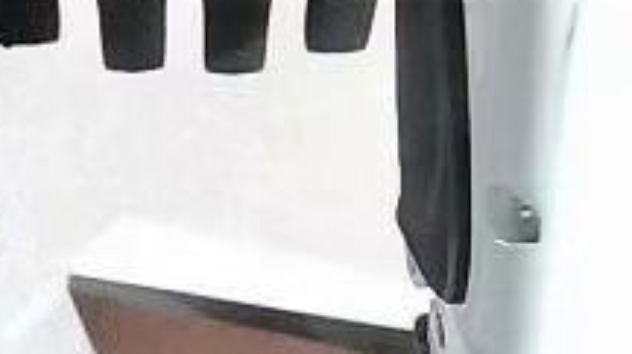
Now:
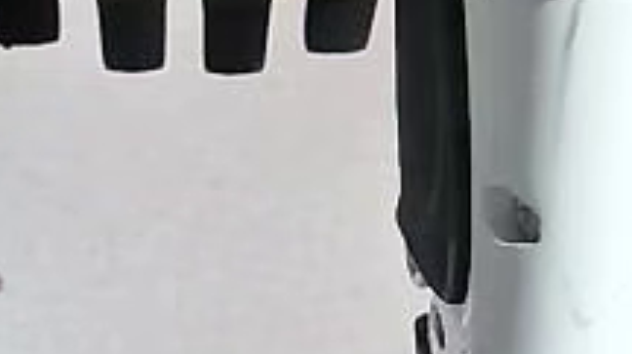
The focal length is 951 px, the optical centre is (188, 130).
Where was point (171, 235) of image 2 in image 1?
[72, 71]
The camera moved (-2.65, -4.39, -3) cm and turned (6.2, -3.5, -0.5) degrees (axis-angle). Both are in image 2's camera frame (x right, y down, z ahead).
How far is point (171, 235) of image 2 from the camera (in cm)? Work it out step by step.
In image 1: (72, 71)
Lens distortion: small
Corrected for the turn = (72, 71) rotated by (-6.2, 3.5, 0.5) degrees = (131, 173)
Disparity in y = 173 - 235 = -62 px
Pixels from centre = 173 - 130 = 43 px
Depth = (focal length × move down - pixels from centre × move ahead) / disparity = (951 × (-4.39) - 43 × (-3)) / (-62) = (-4174.89 - (-129)) / (-62) = -4045.89 / (-62) = 65.3 cm
